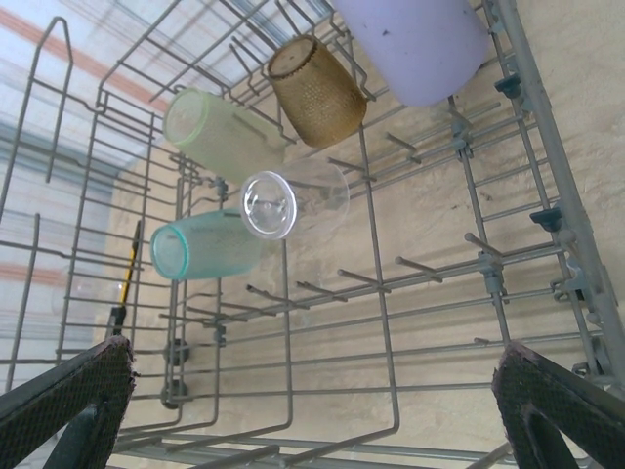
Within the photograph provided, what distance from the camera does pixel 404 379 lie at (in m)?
0.323

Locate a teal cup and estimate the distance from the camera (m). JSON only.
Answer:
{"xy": [200, 247], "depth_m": 0.373}

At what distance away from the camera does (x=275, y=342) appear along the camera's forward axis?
1.403ft

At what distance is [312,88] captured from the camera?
1.053 ft

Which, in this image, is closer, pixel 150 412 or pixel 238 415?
pixel 238 415

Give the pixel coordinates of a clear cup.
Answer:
(288, 202)

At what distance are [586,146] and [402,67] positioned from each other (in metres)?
0.146

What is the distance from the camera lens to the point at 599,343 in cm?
22.8

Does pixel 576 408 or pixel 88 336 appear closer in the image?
pixel 576 408

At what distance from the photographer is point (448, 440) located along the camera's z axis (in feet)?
0.924

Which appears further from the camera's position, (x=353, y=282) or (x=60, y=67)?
(x=60, y=67)

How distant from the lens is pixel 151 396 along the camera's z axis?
50.1 centimetres

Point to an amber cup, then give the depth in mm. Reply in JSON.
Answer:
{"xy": [314, 88], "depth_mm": 321}

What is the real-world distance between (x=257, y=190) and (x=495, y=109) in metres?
0.217

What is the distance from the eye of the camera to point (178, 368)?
0.518m

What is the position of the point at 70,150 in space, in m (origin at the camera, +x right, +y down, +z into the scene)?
(-0.516, -0.175, 0.822)

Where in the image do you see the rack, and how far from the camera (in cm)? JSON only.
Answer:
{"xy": [485, 267], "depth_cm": 26.8}

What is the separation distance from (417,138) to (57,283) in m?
0.766

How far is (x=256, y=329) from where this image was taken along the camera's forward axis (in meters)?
0.449

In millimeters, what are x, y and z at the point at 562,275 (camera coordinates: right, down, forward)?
(176, 30, 266)

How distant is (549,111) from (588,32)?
8.58 inches

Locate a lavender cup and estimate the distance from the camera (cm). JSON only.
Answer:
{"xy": [415, 44], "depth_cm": 26.9}

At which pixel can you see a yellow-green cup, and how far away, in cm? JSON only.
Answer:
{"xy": [220, 132], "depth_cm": 36.9}
